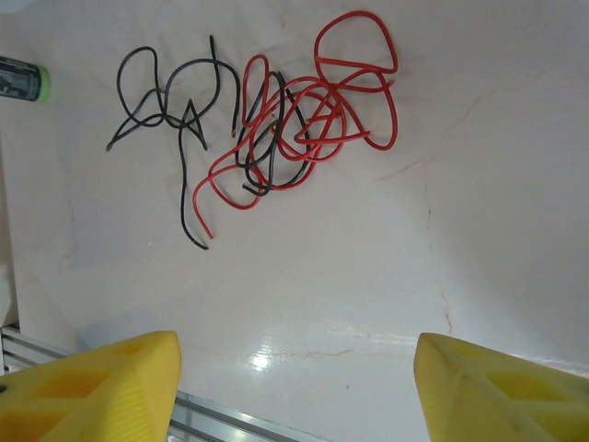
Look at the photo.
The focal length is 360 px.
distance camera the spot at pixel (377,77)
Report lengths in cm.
Approximately 25.5cm.
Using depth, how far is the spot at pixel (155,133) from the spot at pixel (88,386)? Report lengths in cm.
Approximately 35.2cm.
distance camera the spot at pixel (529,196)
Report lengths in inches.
Approximately 8.4in.
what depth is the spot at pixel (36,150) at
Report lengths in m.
Approximately 0.523m.
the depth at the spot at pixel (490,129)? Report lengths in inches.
Approximately 8.7in.
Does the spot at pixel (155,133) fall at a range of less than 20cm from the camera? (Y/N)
N.
